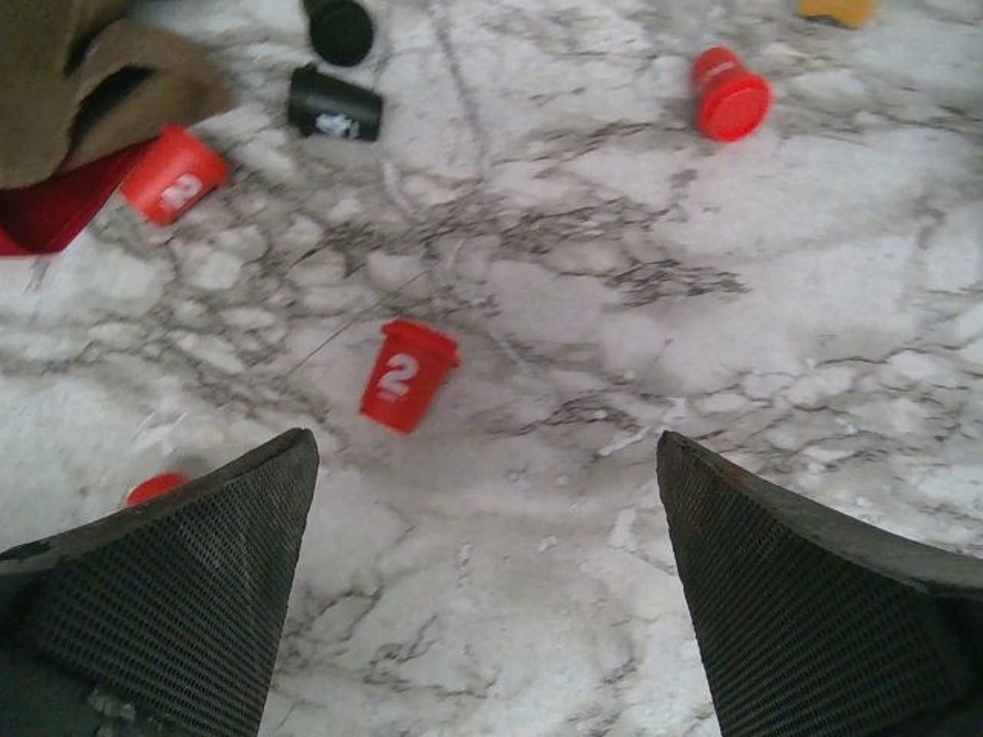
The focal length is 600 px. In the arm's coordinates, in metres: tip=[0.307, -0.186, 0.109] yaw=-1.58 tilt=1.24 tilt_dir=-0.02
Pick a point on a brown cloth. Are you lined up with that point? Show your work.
Brown cloth: at (94, 80)
Spot straight below the gripper: (464, 506)
Offset right in the picture ≈ -0.169 m
Offset up in the picture ≈ 0.178 m
Picture right, in the arm's axes = (cos(yaw), sin(yaw)) = (cos(-1.58), sin(-1.58)) = (-0.009, -1.000)
Picture up, in the arm's axes = (-sin(yaw), cos(yaw)) = (1.000, -0.009)
Move = offset right · picture right + offset up · picture up = -0.169 · (-0.009, -1.000) + 0.178 · (1.000, -0.009) = (0.180, 0.167) m
Goal = tip + move = (0.307, -0.186) + (0.180, 0.167) = (0.487, -0.019) m
Distance to move = √(0.180² + 0.167²) = 0.246 m
Lined up (within 0.02 m)? 0.246 ≥ 0.02, so no
